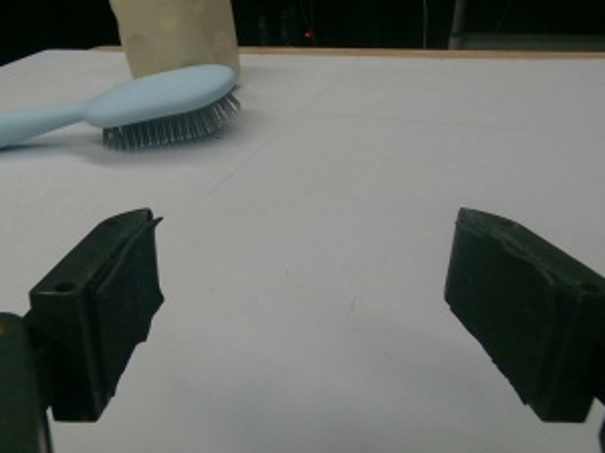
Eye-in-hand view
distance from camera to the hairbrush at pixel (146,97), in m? It's about 0.297 m away.
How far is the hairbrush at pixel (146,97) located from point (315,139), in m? 0.122 m or so.
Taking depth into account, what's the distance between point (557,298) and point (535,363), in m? Roughly 0.013 m.
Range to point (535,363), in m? Roughly 0.077 m from the viewpoint.
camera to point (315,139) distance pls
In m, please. Roughly 0.307 m.
